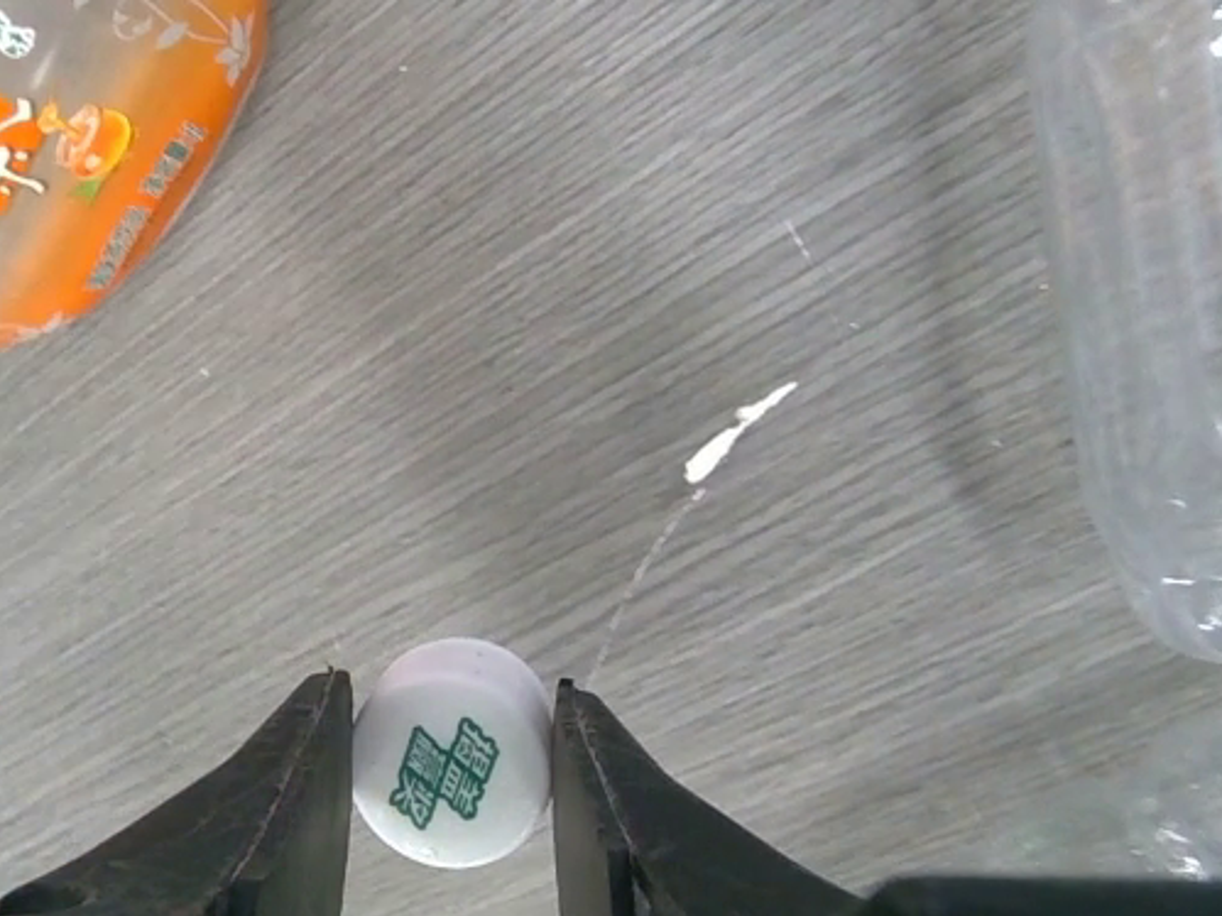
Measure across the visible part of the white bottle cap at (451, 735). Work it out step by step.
True span ≈ 3.1 cm
Endpoints: (451, 640), (451, 868)
Apparent span = 868 − 640 = 228 px
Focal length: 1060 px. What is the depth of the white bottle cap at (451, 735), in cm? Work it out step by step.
Distance = focal length × true span ÷ apparent span = 1060 × 3.1 ÷ 228 = 14.4 cm
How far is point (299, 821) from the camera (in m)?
0.105
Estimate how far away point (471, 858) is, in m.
0.145
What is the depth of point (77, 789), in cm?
27.3
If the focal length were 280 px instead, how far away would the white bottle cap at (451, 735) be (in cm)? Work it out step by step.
Distance = focal length × true span ÷ apparent span = 280 × 3.1 ÷ 228 = 3.8 cm
